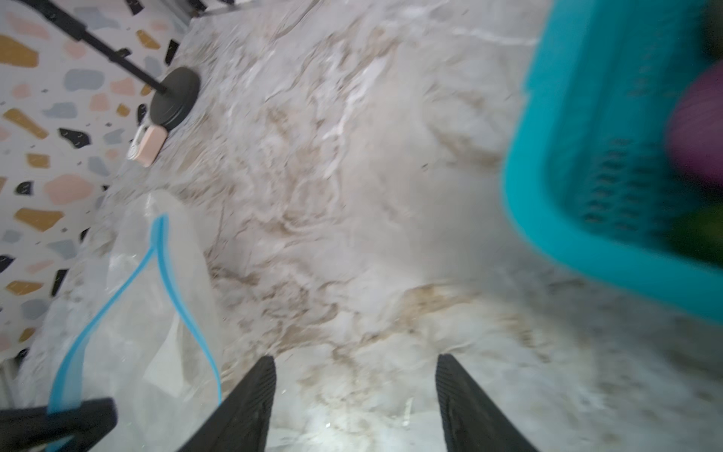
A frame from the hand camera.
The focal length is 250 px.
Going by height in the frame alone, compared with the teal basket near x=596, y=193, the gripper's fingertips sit lower.
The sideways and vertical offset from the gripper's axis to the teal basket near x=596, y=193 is 16 centimetres right and 3 centimetres up.
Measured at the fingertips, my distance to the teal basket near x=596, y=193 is 19 centimetres.
